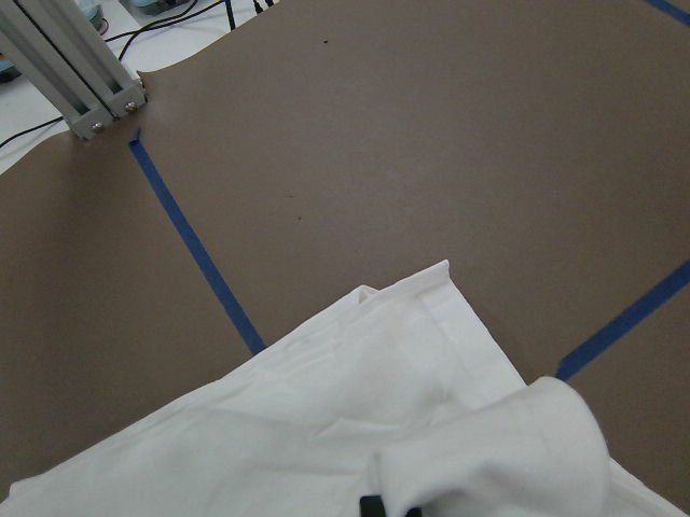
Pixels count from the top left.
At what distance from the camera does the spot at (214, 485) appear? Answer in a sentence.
The image puts the spot at (214, 485) at a depth of 27.8 cm.
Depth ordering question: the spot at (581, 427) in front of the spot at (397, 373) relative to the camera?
yes
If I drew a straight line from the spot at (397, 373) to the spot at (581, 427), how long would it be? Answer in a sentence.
As the crow flies, the spot at (397, 373) to the spot at (581, 427) is 12.1 cm.
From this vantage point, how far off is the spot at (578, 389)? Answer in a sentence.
The distance from the camera to the spot at (578, 389) comes out to 27.5 cm.
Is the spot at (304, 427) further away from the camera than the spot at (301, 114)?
no
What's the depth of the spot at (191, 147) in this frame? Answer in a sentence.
The range from the camera to the spot at (191, 147) is 41.0 cm.
